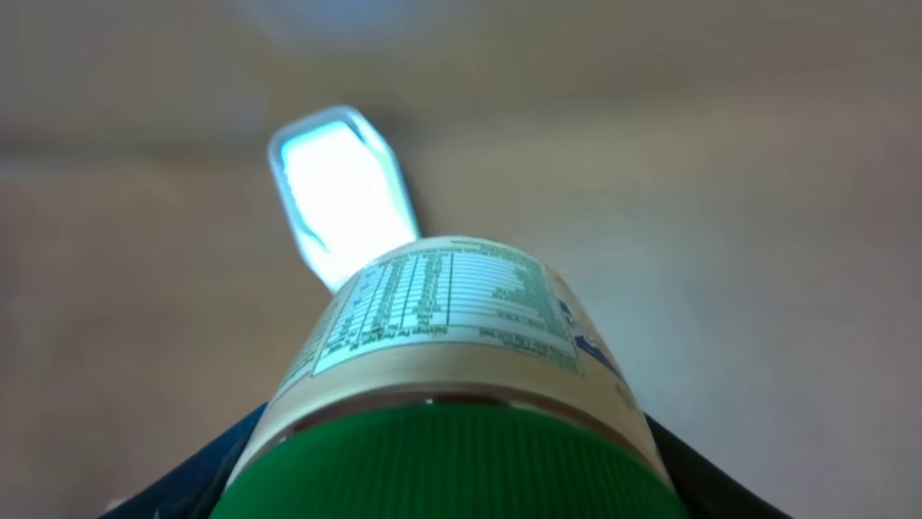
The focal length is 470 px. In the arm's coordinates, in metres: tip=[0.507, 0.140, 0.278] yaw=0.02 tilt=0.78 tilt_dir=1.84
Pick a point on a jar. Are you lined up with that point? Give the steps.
Jar: at (447, 325)
Where the gripper would land if it went straight down: (455, 429)
Offset right in the picture ~ 0.005 m
Offset up in the picture ~ 0.017 m
Picture right, in the arm's axes = (cos(yaw), sin(yaw)) = (cos(0.02), sin(0.02)) = (1.000, 0.020)
Picture up, in the arm's axes = (-sin(yaw), cos(yaw)) = (-0.020, 1.000)
Move = offset right * picture right + offset up * picture up = 0.005 * (1.000, 0.020) + 0.017 * (-0.020, 1.000) = (0.005, 0.017) m
Target = tip + move = (0.507, 0.140) + (0.005, 0.017) = (0.512, 0.157) m
Length of the move = sqrt(0.005**2 + 0.017**2) = 0.018 m
Lined up (within 0.02 m)? 0.018 < 0.02, so yes
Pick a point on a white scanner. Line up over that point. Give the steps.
White scanner: at (342, 182)
Where the gripper would land if it went straight down: (455, 429)
Offset right in the picture ~ -0.148 m
Offset up in the picture ~ 0.181 m
Picture right, in the arm's axes = (cos(yaw), sin(yaw)) = (cos(0.02), sin(0.02)) = (1.000, 0.020)
Picture up, in the arm's axes = (-sin(yaw), cos(yaw)) = (-0.020, 1.000)
Move = offset right * picture right + offset up * picture up = -0.148 * (1.000, 0.020) + 0.181 * (-0.020, 1.000) = (-0.152, 0.178) m
Target = tip + move = (0.507, 0.140) + (-0.152, 0.178) = (0.355, 0.318) m
Length of the move = sqrt((-0.152)**2 + 0.178**2) = 0.234 m
Already lined up (within 0.02 m)? 0.234 >= 0.02, so no
